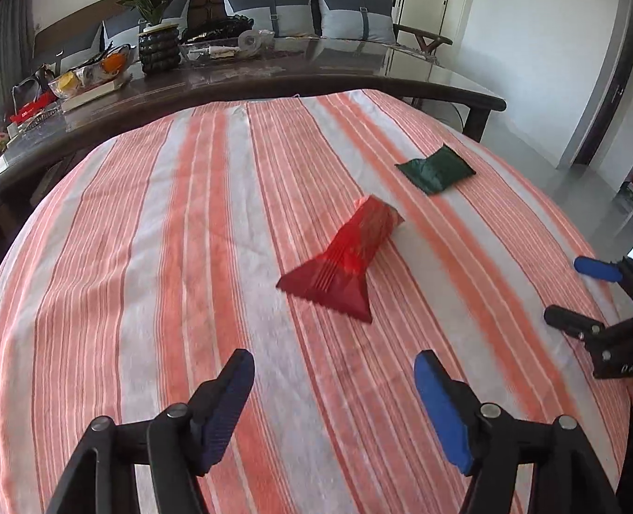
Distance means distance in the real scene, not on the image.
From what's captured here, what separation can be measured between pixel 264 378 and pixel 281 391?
0.45 inches

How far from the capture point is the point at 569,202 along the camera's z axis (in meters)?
1.269

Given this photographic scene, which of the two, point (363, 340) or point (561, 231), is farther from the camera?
point (561, 231)

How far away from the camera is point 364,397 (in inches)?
5.08

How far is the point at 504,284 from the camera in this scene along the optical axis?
18.4 cm

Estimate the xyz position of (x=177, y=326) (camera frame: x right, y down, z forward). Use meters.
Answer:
(-0.080, 0.038, 0.147)

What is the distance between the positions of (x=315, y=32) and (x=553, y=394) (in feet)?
6.789

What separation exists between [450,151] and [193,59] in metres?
0.576

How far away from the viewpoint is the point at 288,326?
6.05 inches

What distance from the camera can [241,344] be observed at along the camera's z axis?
0.145m

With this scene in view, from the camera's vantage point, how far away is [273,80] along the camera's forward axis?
1.319ft

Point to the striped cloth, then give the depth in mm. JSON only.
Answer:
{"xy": [151, 279], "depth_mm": 167}

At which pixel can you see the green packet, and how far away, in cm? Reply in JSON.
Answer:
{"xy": [436, 169], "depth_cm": 26.7}

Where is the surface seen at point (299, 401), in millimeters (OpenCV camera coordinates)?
(-9, 70, 126)

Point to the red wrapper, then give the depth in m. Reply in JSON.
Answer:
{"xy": [351, 260], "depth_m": 0.169}

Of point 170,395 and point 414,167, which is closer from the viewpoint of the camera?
point 170,395

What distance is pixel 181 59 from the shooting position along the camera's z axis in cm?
51.3

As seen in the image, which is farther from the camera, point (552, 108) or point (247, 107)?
point (552, 108)

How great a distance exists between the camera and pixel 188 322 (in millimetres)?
150

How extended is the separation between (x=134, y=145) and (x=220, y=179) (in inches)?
6.63
